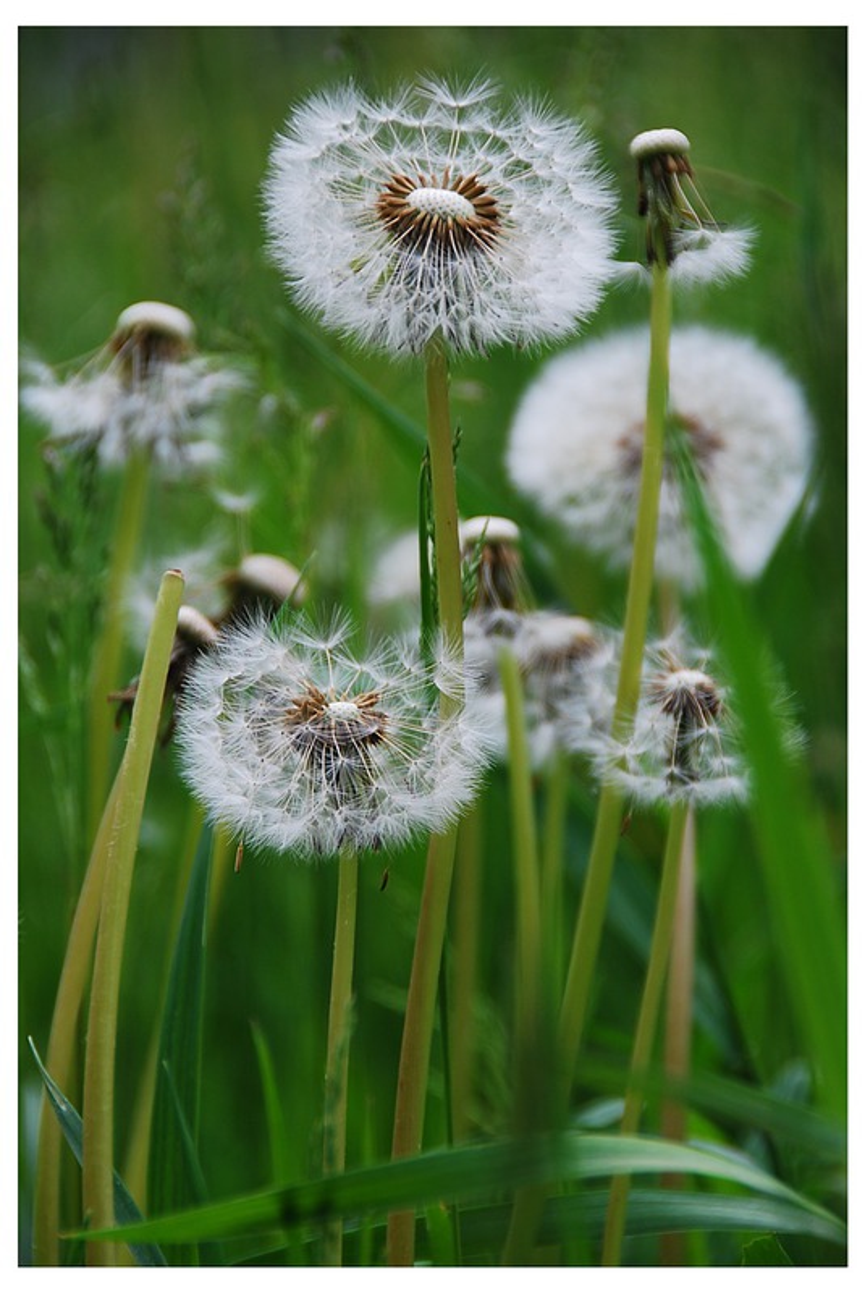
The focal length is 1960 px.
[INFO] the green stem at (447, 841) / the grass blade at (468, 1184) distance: 2 inches
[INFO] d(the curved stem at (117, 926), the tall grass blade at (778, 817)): 4 inches
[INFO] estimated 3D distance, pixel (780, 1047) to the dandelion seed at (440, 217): 8 inches
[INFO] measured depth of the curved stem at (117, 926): 11 inches
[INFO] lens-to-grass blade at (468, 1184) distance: 10 inches
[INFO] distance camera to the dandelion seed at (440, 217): 11 inches
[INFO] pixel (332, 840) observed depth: 10 inches
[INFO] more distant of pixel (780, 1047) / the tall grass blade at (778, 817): pixel (780, 1047)
